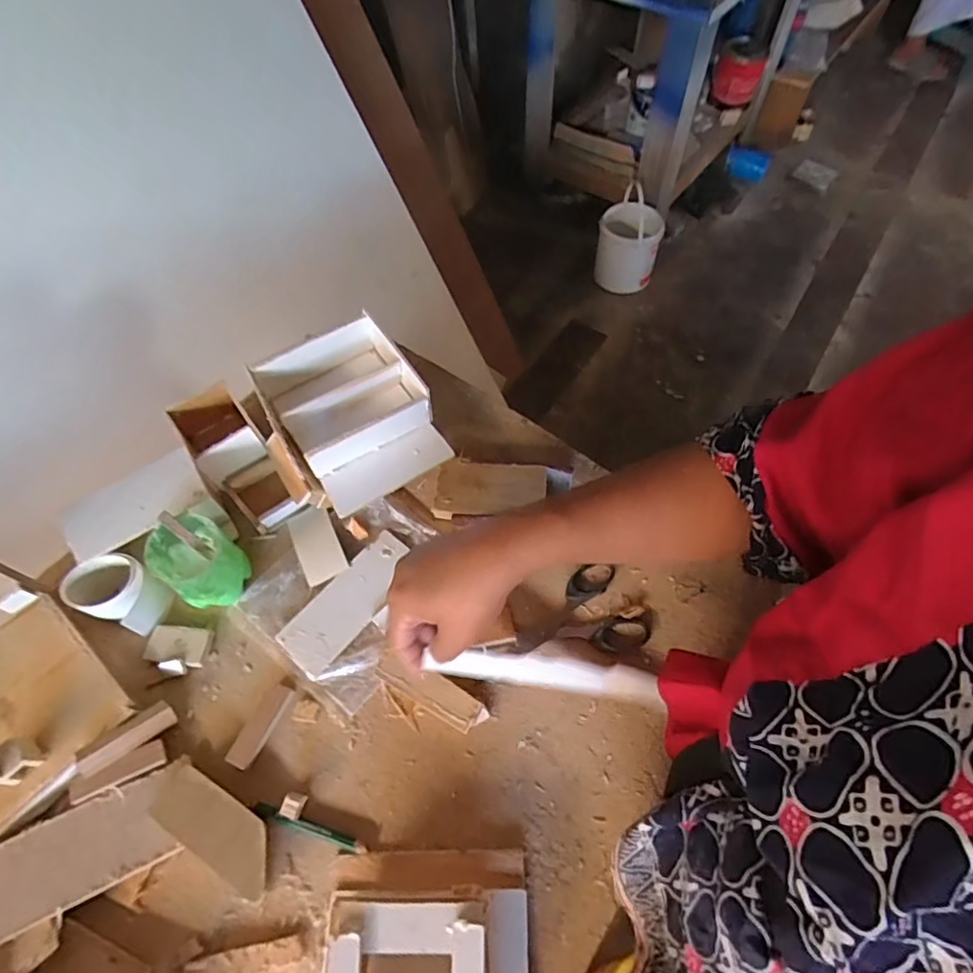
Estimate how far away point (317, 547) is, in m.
0.512
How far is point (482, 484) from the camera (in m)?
0.529
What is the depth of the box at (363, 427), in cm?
53.0
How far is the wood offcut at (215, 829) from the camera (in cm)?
39.1
